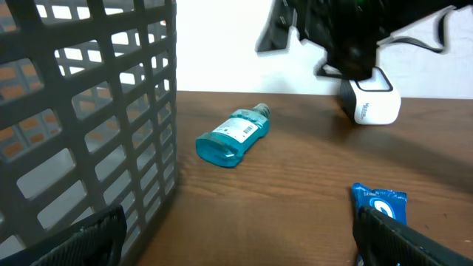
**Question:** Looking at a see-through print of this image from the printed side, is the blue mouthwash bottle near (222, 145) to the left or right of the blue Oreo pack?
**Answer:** left

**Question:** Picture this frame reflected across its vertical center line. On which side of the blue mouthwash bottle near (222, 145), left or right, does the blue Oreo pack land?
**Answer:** left

